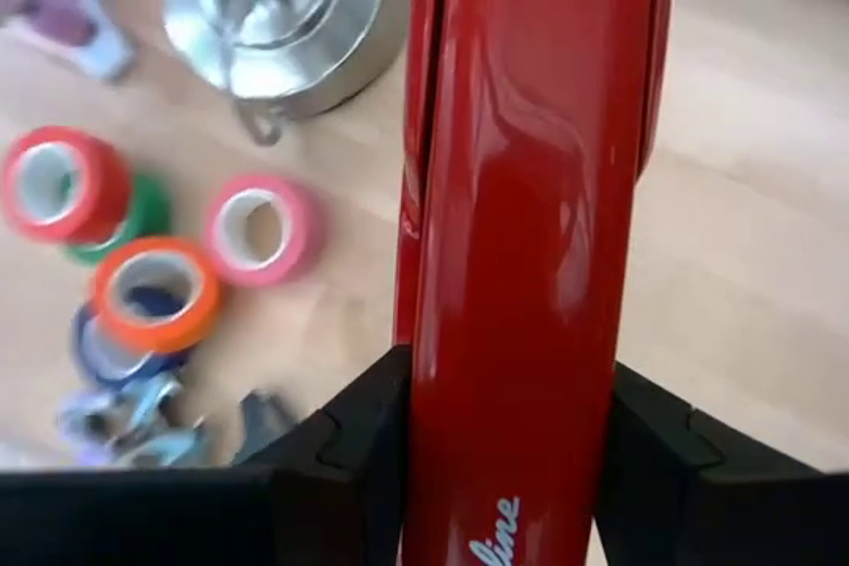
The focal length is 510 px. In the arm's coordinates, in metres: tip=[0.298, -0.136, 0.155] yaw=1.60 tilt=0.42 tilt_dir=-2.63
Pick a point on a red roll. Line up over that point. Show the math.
Red roll: pixel (65, 173)
Going straight down, the gripper lands at: (495, 368)
Gap right in the picture ≈ -0.251 m
Gap up in the picture ≈ 0.080 m
Picture right, in the arm's axes = (cos(yaw), sin(yaw)) = (cos(1.60), sin(1.60)) = (-0.029, 1.000)
Picture up, in the arm's axes = (-sin(yaw), cos(yaw)) = (-1.000, -0.029)
Move = gap right · picture right + gap up · picture up = -0.251 · (-0.029, 1.000) + 0.080 · (-1.000, -0.029) = (-0.073, -0.253) m
Goal = tip + move = (0.298, -0.136) + (-0.073, -0.253) = (0.225, -0.389) m
Length of the move = √((-0.073)² + (-0.253)²) = 0.263 m
Lined up before moving (within 0.02 m)? 0.263 ≥ 0.02, so no
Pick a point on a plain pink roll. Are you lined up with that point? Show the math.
Plain pink roll: pixel (250, 191)
Going straight down, the gripper lands at: (495, 368)
Gap right in the picture ≈ -0.150 m
Gap up in the picture ≈ 0.070 m
Picture right, in the arm's axes = (cos(yaw), sin(yaw)) = (cos(1.60), sin(1.60)) = (-0.029, 1.000)
Picture up, in the arm's axes = (-sin(yaw), cos(yaw)) = (-1.000, -0.029)
Move = gap right · picture right + gap up · picture up = -0.150 · (-0.029, 1.000) + 0.070 · (-1.000, -0.029) = (-0.066, -0.152) m
Goal = tip + move = (0.298, -0.136) + (-0.066, -0.152) = (0.232, -0.288) m
Length of the move = √((-0.066)² + (-0.152)²) = 0.166 m
Lined up (within 0.02 m)? 0.166 ≥ 0.02, so no
